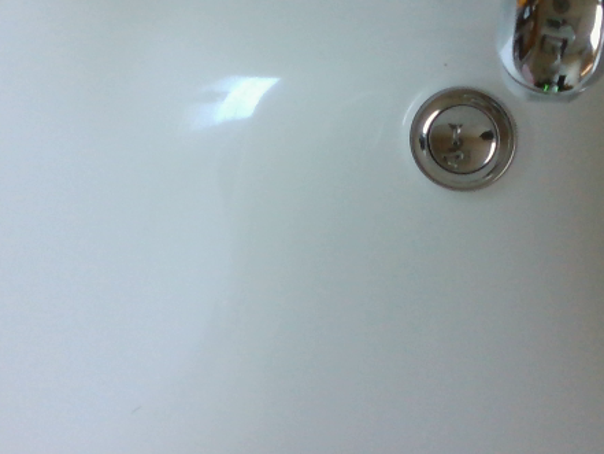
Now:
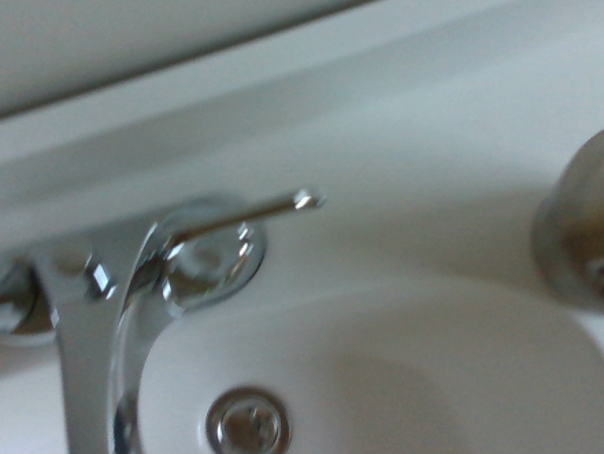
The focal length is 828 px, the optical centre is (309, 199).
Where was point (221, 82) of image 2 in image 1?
out of view
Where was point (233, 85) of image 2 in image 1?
out of view
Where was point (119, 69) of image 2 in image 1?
out of view
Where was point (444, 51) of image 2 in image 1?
out of view
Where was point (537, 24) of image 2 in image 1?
out of view
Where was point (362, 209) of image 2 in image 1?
out of view
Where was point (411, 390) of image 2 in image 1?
out of view
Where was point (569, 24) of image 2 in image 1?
out of view
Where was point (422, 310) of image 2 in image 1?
out of view
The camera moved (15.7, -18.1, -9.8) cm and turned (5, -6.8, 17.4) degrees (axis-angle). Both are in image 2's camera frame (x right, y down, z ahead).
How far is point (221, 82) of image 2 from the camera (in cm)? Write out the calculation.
Match in image 1: out of view, so can't triangulate
Depth ≈ 32.8 cm
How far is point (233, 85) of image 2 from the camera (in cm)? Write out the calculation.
Match in image 1: out of view, so can't triangulate
Depth ≈ 32.7 cm
